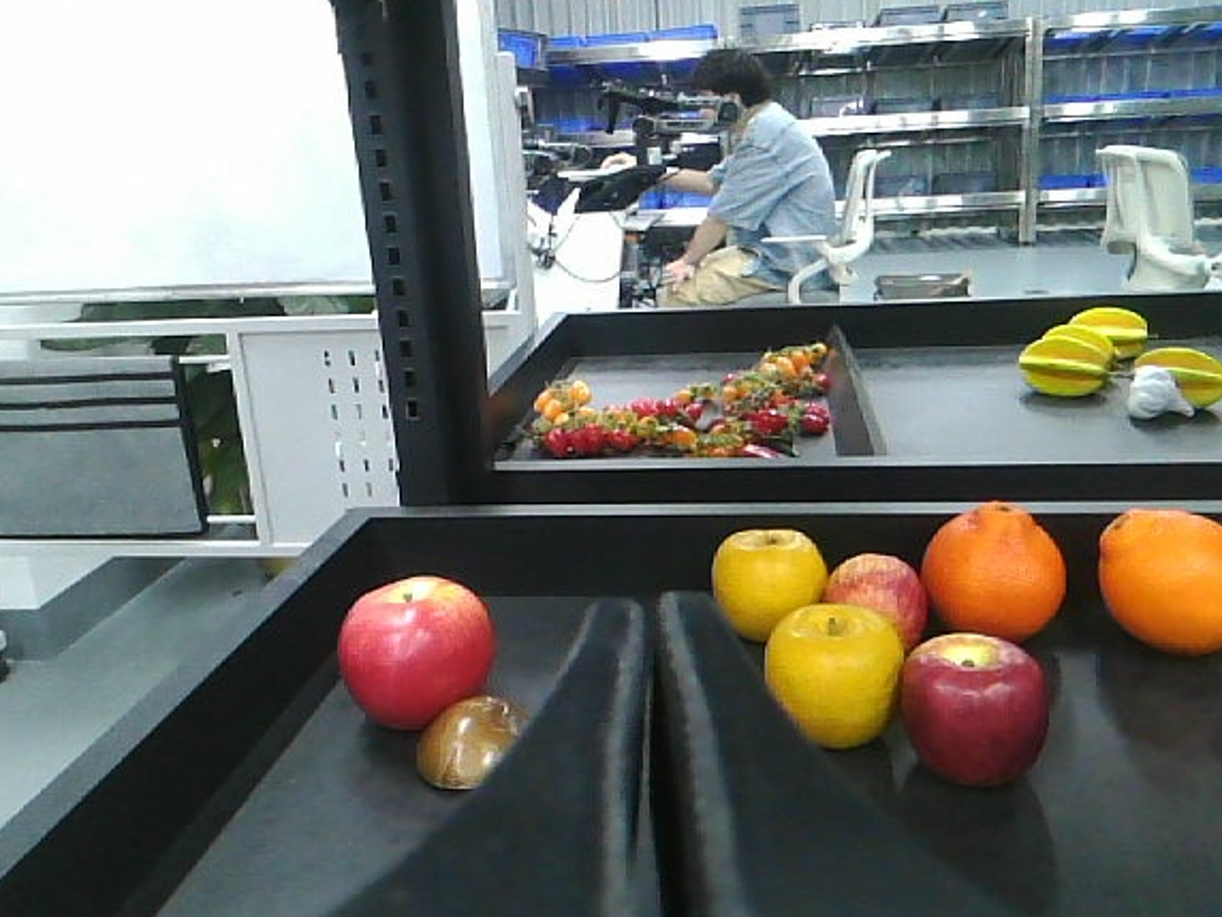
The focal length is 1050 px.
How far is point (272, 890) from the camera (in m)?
0.536
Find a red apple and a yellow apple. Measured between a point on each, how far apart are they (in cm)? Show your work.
Red apple: at (419, 642), depth ~ 63.4 cm
Yellow apple: at (832, 661), depth ~ 60.9 cm
Gap in the image plane ~ 24.3 cm
Depth gap = 63.4 - 60.9 = 2.5 cm
Total distance = sqrt(gap in the image plane**2 + depth gap**2) = sqrt(24.3**2 + 2.5**2) = 24.4 cm
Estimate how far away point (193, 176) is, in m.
1.733
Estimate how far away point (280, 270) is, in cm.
170.8
